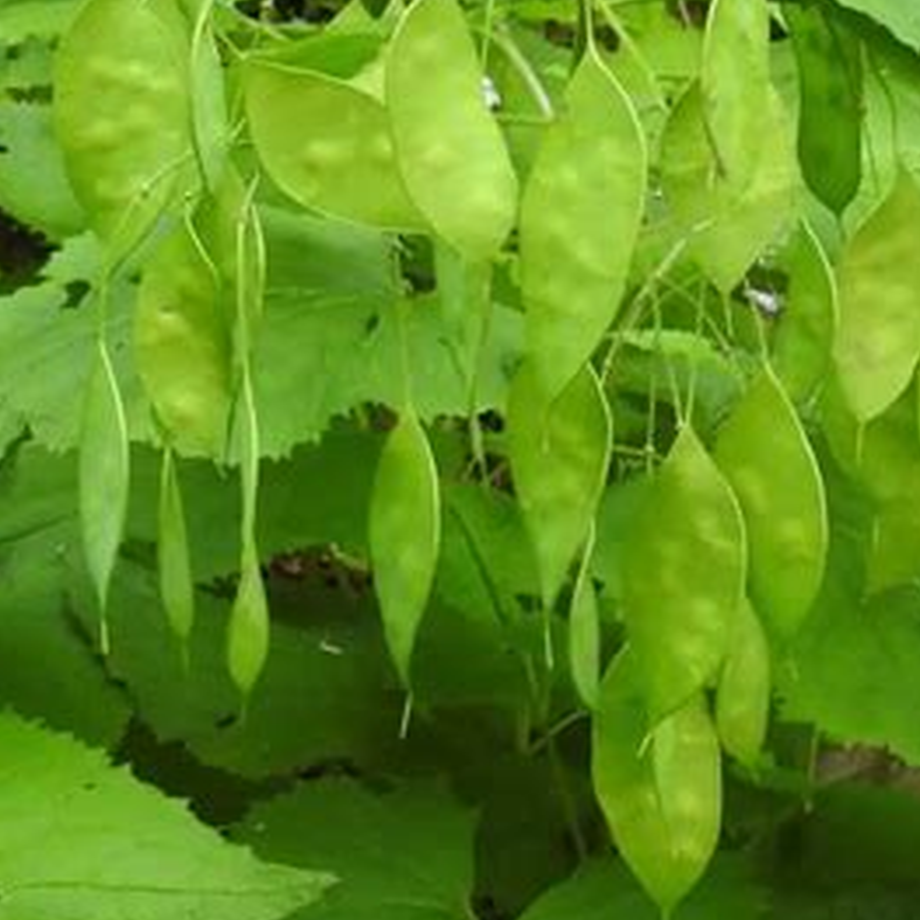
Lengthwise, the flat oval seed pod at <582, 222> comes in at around 0.050 meters.
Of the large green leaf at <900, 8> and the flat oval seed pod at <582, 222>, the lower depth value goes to the flat oval seed pod.
